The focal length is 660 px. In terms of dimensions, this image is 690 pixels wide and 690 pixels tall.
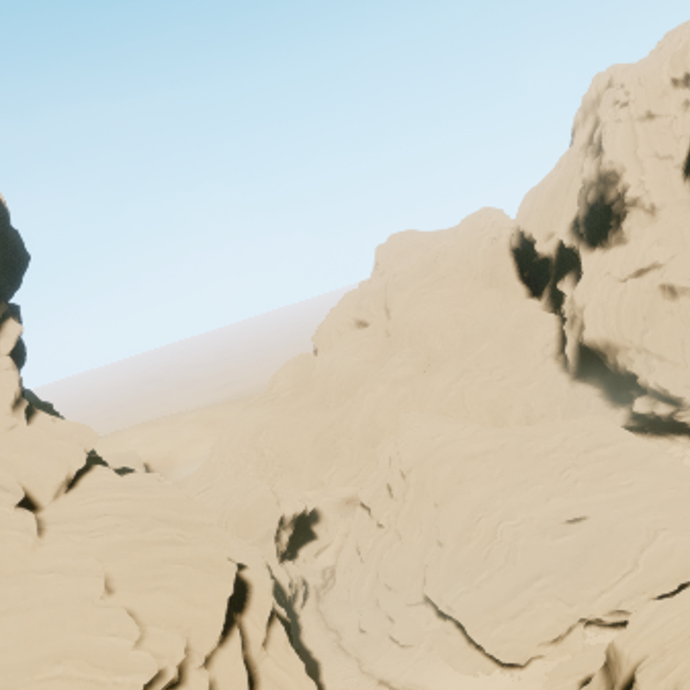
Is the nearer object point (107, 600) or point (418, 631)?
point (107, 600)

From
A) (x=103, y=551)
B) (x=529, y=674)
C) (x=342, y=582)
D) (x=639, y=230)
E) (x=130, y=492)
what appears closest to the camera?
(x=103, y=551)

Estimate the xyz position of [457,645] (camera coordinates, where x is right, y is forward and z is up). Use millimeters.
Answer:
(7810, 44134, -20954)

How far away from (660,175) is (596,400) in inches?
998

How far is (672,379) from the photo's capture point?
213ft

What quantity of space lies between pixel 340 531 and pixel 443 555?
2170 centimetres

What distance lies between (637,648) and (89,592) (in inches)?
927

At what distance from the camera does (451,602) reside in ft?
146

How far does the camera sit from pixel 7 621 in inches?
1024

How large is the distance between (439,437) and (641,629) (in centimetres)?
2880

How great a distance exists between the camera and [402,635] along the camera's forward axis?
46870mm

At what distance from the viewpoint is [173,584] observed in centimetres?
2965

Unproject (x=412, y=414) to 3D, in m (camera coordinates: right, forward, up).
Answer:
(6.82, 65.38, -7.22)

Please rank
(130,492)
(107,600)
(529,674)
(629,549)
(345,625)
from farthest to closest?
(345,625) → (629,549) → (529,674) → (130,492) → (107,600)

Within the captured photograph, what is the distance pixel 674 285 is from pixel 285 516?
1719 inches

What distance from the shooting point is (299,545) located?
6379cm

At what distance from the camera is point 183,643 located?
2796 cm

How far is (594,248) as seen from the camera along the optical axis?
249 ft

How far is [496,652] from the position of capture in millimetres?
41283

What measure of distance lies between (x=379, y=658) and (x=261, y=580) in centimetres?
1784

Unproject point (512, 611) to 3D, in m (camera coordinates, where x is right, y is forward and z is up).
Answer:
(11.27, 42.85, -17.97)

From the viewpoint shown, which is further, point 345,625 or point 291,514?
point 291,514

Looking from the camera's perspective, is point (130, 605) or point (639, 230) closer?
point (130, 605)
